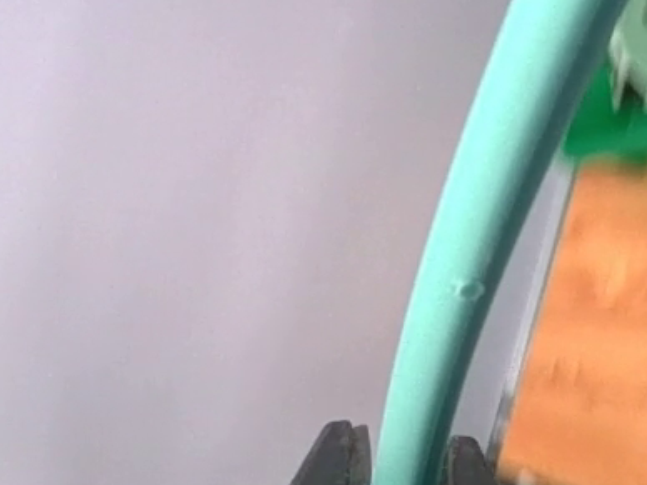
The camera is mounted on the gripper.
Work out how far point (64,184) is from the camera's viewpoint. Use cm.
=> 80.1
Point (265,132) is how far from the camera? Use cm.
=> 86.8
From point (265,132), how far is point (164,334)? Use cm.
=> 17.8
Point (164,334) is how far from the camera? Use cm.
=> 83.6
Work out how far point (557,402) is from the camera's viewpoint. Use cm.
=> 83.9
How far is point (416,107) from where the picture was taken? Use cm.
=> 92.4
